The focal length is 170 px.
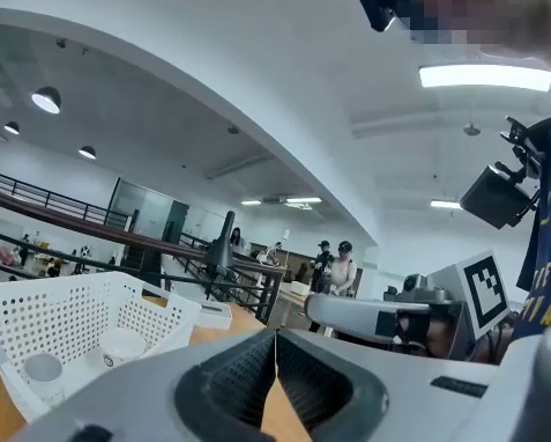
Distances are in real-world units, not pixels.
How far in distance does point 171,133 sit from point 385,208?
590.9 centimetres

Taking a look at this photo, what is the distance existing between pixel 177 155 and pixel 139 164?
50.78 inches

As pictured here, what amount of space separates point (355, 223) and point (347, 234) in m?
1.69

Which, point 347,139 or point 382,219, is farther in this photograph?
point 382,219

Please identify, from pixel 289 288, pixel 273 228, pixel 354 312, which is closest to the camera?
pixel 354 312

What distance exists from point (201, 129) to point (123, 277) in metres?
4.14

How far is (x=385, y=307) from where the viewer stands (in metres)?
0.11

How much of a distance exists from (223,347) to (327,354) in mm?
50

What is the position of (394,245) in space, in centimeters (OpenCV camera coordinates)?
(306.9, 57.4, 395.9)

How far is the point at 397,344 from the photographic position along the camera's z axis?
0.329 ft

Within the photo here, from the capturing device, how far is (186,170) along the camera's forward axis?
5506 mm

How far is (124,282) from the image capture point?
0.33 meters

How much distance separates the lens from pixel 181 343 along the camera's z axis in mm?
269

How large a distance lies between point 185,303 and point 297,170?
196.5 cm

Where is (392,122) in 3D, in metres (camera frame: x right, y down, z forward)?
(1.714, -1.511, 2.181)

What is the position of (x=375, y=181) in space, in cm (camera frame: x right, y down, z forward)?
(231.6, -96.6, 373.1)

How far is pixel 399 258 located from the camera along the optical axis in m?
3.77

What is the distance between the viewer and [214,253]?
721 mm

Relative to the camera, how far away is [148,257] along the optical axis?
965 mm

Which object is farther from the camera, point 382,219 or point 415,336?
point 382,219

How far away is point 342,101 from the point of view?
7.503ft

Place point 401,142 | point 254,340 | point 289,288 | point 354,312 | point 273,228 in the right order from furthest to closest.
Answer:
point 273,228 → point 401,142 → point 289,288 → point 354,312 → point 254,340
